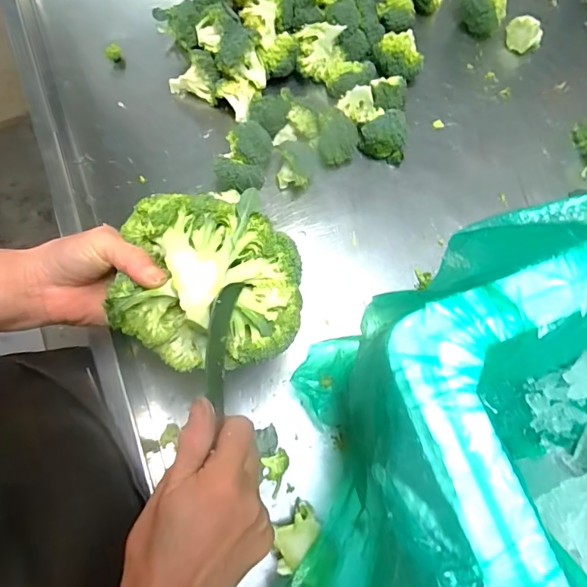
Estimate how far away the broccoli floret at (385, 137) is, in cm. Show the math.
Edge pixels: (392, 109), (393, 165)
True span ~ 6.5 cm
Apparent span = sqrt((393 - 392)**2 + (165 - 109)**2) = 56 px
Focal length ~ 450 px
Depth = focal length * true span / apparent span = 450 * 6.5 / 56 = 52.2 cm
